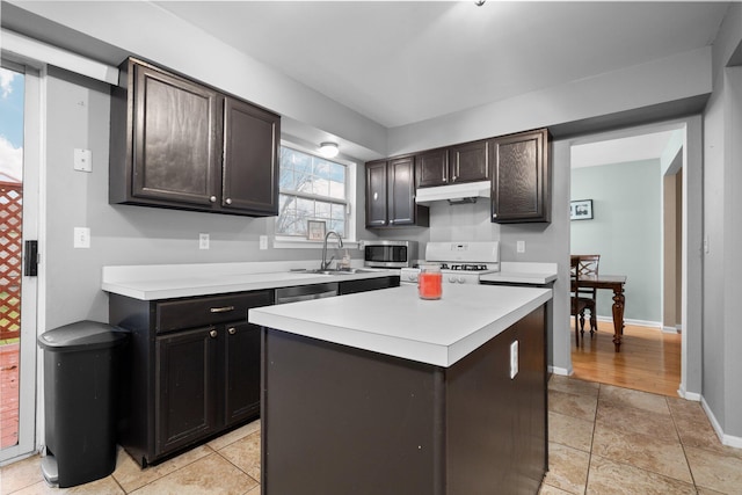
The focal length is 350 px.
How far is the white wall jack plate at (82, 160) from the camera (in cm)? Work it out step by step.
Edges: (83, 149), (83, 172)
Real size ~ 13.5 cm
Size in pixels = 172 - 149 = 23 px
Depth = focal length * real size / size in pixels = 350 * 13.5 / 23 = 205.4 cm
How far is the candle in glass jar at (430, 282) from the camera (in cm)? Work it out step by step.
Edges: (430, 265), (430, 300)
Real size ~ 14.1 cm
Size in pixels = 300 - 265 = 35 px
Depth = focal length * real size / size in pixels = 350 * 14.1 / 35 = 141.0 cm
